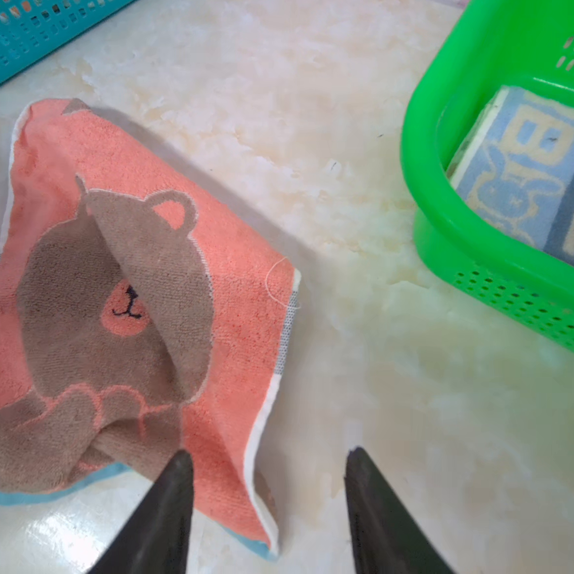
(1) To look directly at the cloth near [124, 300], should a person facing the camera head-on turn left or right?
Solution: Right.
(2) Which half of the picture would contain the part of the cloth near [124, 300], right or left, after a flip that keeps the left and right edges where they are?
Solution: Left.
